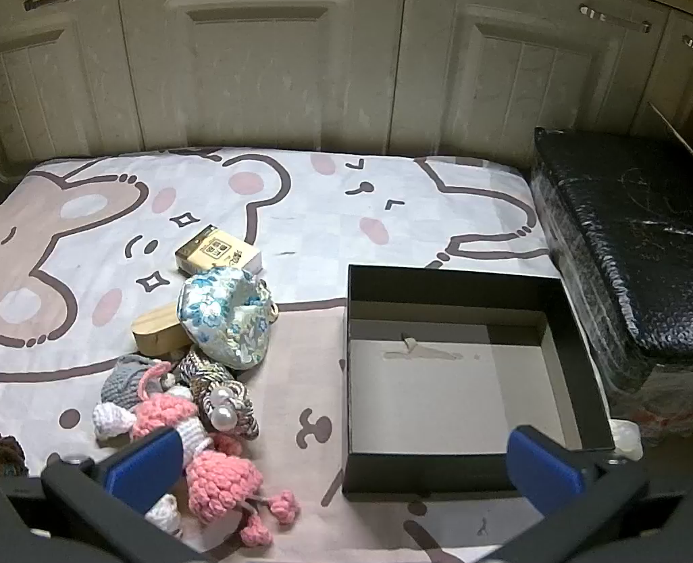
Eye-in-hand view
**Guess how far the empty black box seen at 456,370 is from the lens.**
44.3 cm.

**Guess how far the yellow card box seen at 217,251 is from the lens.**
49.8 cm.

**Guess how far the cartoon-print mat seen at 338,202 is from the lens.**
60.3 cm.

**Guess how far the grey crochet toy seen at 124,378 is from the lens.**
36.3 cm.

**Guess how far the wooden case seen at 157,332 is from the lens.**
41.4 cm.

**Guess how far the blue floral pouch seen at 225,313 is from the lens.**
40.3 cm.

